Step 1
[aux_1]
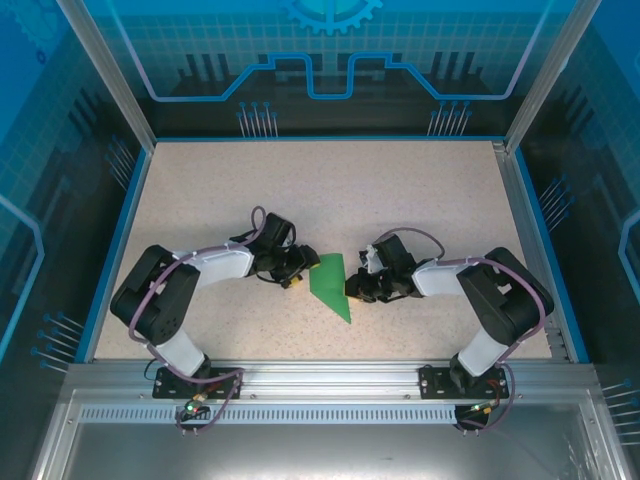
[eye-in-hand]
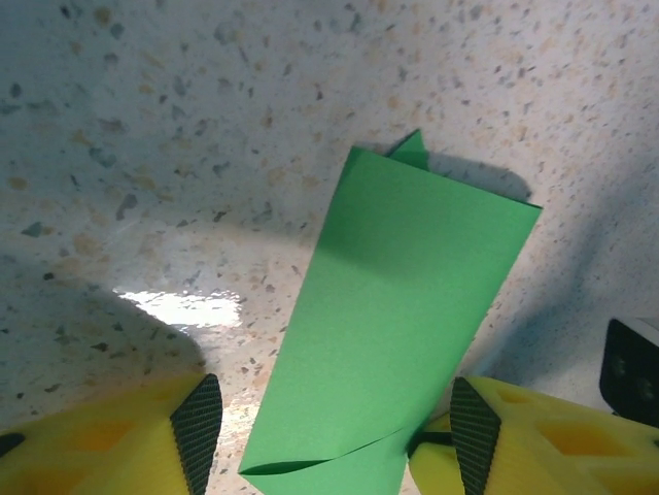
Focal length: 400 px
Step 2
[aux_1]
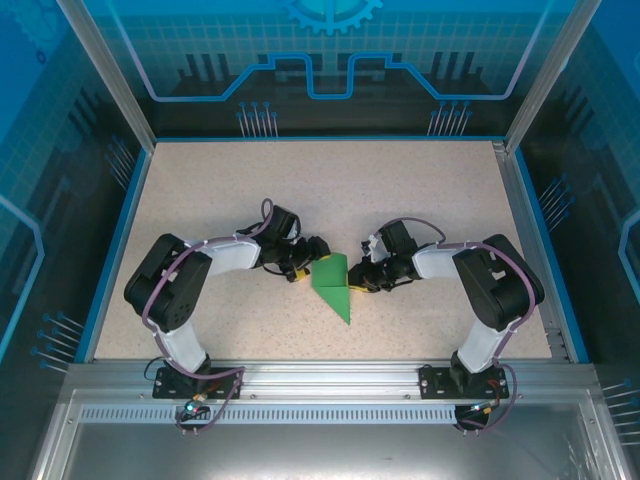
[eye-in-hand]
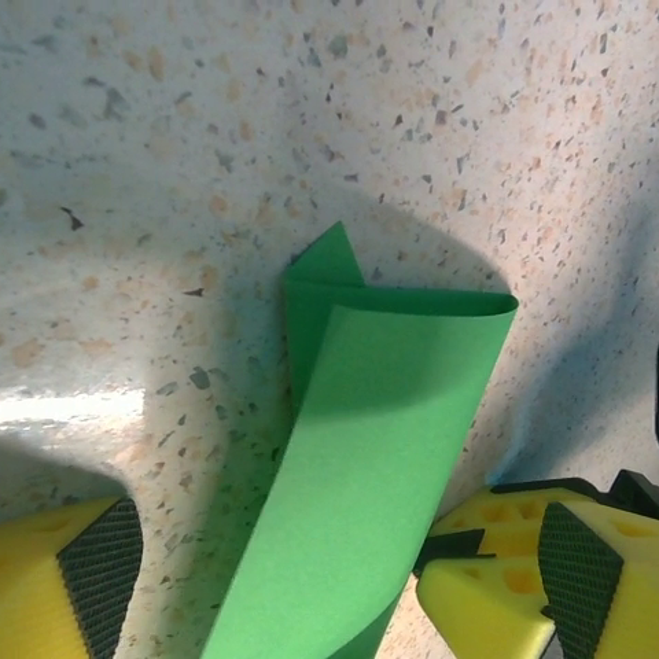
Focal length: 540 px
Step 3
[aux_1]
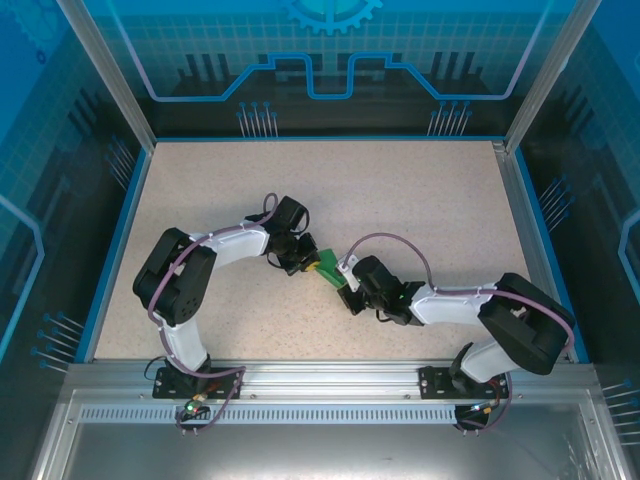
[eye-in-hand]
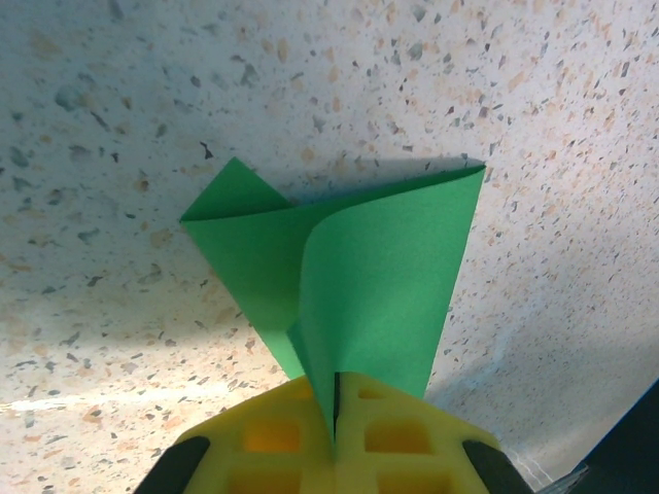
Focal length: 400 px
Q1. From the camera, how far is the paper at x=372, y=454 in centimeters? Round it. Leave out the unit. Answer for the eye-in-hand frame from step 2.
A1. 11

